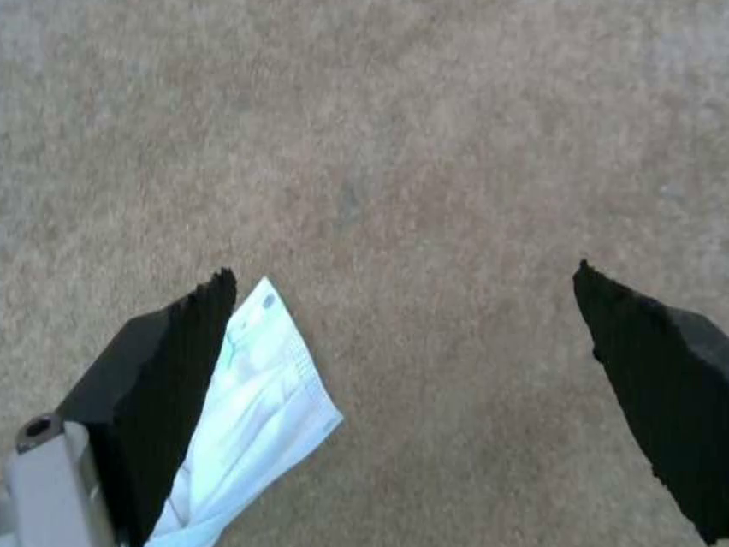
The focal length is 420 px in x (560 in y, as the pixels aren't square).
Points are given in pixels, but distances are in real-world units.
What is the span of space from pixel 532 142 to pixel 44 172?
14.07 inches

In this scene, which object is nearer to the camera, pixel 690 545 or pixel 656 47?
pixel 690 545

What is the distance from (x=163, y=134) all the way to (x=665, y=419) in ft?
1.100

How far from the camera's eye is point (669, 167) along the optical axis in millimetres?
276

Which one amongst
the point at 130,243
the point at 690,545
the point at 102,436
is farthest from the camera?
the point at 130,243

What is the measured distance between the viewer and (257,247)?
0.943 feet

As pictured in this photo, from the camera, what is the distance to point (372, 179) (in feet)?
0.970

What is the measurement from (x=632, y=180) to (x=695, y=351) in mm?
234

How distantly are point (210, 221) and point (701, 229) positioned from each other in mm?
325

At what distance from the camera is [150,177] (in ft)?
1.017

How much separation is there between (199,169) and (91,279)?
0.301 ft

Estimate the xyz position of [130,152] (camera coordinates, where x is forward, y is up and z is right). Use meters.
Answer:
(0.318, 0.068, -0.176)

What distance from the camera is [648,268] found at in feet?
0.849

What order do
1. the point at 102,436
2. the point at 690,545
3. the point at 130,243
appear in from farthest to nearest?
the point at 130,243, the point at 690,545, the point at 102,436

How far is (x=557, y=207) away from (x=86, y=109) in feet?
1.173

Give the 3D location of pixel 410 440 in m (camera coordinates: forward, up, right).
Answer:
(0.243, -0.073, 0.027)

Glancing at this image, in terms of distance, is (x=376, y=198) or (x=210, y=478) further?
(x=376, y=198)

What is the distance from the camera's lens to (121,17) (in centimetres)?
36.1

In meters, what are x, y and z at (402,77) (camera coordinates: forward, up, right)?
(0.318, 0.111, 0.029)

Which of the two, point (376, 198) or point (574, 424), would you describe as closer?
point (574, 424)

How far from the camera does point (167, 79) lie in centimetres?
33.8

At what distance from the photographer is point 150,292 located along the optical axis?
0.928 ft

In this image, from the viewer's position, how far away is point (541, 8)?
32.3cm
